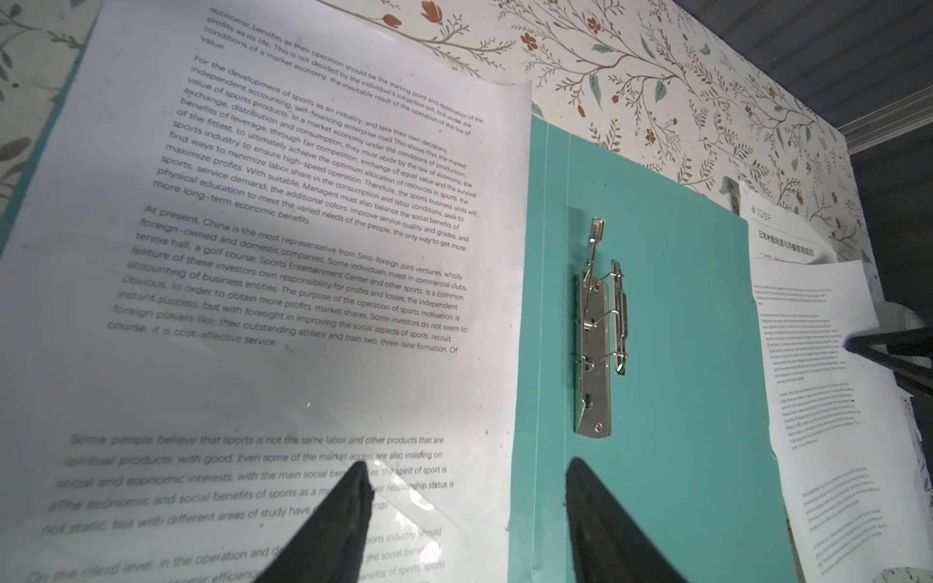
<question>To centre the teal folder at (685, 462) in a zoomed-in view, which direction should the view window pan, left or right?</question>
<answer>Right</answer>
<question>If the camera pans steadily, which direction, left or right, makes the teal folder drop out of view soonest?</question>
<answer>Left</answer>
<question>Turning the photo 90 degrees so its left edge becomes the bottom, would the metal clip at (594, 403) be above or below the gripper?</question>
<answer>Above</answer>
